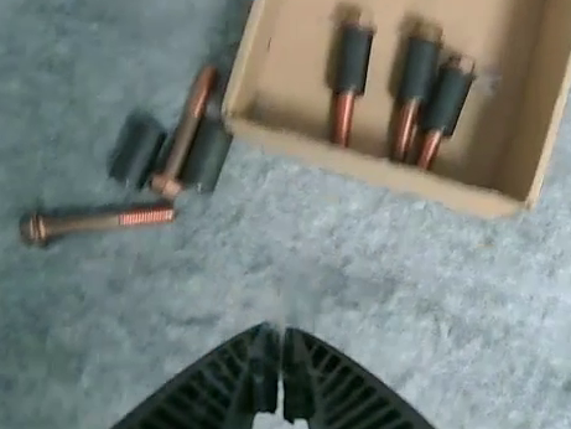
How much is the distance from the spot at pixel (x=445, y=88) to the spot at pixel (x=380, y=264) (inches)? 3.9 inches
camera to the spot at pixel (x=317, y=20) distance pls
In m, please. 0.311 metres
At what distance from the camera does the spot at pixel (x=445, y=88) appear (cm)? 29.1 centimetres
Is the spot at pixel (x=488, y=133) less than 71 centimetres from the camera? yes
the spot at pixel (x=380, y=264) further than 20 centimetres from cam yes
